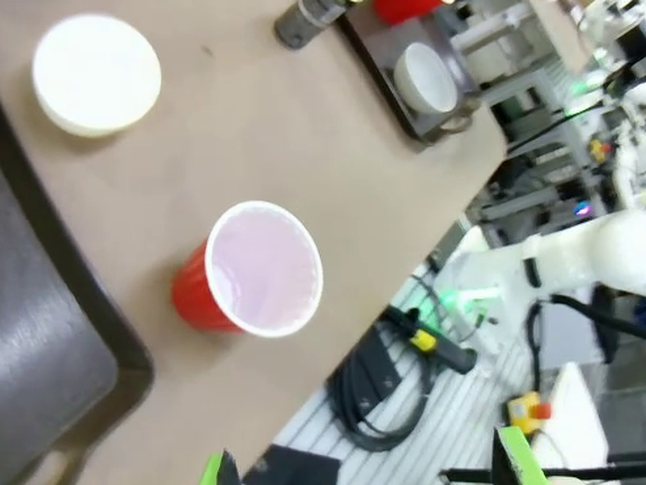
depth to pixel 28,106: 13.3 in.
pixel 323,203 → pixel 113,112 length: 10.3 in.
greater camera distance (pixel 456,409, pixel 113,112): Pixel 456,409.
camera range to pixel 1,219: 12.0 in.
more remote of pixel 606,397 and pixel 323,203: Pixel 606,397.
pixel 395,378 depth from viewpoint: 28.2 in.
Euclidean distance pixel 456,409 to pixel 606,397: 128.4 in.
